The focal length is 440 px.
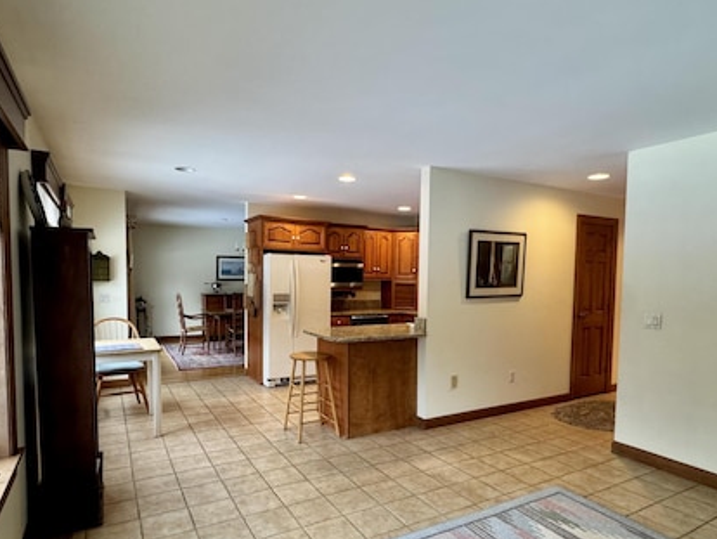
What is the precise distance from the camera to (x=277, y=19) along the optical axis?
172 cm

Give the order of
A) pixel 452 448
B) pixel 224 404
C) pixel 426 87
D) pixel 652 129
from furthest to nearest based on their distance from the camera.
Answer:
pixel 224 404 → pixel 452 448 → pixel 652 129 → pixel 426 87

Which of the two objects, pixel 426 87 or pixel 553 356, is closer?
pixel 426 87

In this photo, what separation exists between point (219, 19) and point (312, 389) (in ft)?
14.3

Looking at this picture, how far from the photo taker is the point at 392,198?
18.7 ft

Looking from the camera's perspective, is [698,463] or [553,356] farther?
[553,356]

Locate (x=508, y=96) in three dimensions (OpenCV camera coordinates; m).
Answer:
(0.78, -0.90, 2.41)

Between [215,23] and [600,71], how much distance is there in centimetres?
170

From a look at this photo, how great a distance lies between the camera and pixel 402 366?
4080mm

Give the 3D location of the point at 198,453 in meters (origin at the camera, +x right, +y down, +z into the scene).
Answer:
(-1.28, 1.47, 3.38)

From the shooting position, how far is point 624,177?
434 cm

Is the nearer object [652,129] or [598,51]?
[598,51]

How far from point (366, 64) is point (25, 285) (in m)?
2.11

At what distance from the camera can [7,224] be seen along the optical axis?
2.03m

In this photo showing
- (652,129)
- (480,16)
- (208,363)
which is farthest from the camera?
(208,363)

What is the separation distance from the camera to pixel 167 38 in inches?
73.2

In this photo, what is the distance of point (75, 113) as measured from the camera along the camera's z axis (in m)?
2.68

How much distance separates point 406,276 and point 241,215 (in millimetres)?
3065

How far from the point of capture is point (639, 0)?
161 cm

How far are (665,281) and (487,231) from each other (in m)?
1.51

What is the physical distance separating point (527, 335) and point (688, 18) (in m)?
3.41

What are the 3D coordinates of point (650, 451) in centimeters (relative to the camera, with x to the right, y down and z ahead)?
(220, 138, 329)

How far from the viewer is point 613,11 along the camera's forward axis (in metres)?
1.67
